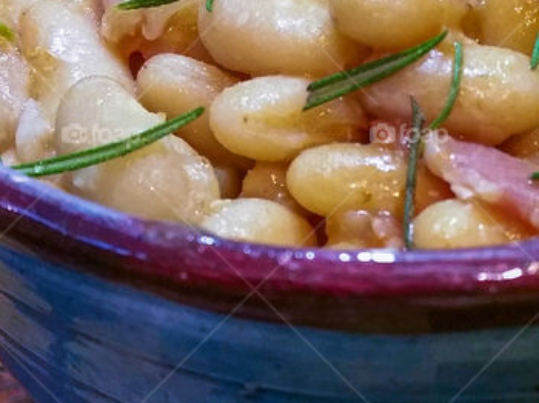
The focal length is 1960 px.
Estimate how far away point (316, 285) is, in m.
0.200
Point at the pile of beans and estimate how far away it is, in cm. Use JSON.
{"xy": [368, 22], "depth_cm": 23.2}
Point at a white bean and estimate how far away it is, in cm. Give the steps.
Pixel: (279, 119)
Opposite edges: (210, 117), (362, 120)
Apparent span = sqrt((362 - 210)**2 + (120 - 117)**2) = 152 px
Actual span ~ 1.8 cm
Depth = focal length * actual span / apparent span = 1960 * 1.8 / 152 = 23.2 cm
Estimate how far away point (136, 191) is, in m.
0.226
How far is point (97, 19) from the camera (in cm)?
25.9
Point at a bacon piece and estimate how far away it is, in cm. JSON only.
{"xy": [521, 189], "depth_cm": 22.3}
